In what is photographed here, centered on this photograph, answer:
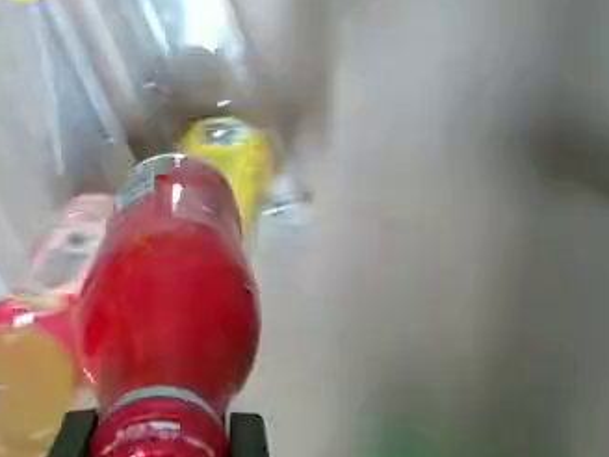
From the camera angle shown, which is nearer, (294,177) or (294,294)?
(294,177)

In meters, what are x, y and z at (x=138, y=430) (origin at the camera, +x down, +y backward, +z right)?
(0.038, -0.134, -0.032)

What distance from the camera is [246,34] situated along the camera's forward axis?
0.465 metres

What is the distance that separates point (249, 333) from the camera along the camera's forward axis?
190 millimetres

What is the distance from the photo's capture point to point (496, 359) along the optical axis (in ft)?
1.915

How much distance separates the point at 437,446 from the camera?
637 mm

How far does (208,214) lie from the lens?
0.732 ft

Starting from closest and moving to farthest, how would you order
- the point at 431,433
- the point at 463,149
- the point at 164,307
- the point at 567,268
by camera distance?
1. the point at 164,307
2. the point at 463,149
3. the point at 567,268
4. the point at 431,433

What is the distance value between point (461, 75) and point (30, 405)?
0.324 meters

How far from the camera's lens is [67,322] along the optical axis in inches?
13.55

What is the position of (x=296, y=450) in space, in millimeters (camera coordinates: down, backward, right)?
(199, -655, -9)

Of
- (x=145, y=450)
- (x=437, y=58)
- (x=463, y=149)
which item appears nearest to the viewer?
(x=145, y=450)

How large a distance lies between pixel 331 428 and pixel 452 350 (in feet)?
0.433

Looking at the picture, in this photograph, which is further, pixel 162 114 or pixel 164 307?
pixel 162 114

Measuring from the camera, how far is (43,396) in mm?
312

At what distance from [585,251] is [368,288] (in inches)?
5.98

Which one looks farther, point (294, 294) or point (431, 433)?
point (431, 433)

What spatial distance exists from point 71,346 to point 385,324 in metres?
0.294

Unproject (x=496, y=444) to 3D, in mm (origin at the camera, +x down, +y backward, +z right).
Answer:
(180, -629, 158)

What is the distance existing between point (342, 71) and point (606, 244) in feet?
0.718

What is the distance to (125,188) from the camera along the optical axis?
268 mm

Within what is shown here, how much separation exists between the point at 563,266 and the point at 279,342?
22.0cm

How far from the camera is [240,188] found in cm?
42.5
